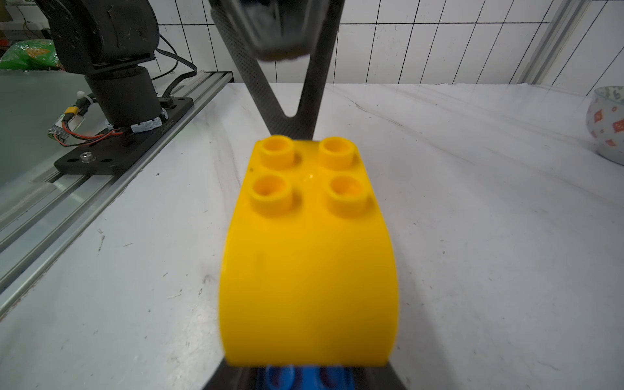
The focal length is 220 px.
In the image, to point at the yellow brick at pixel (310, 203), up or down for the end effector?
up
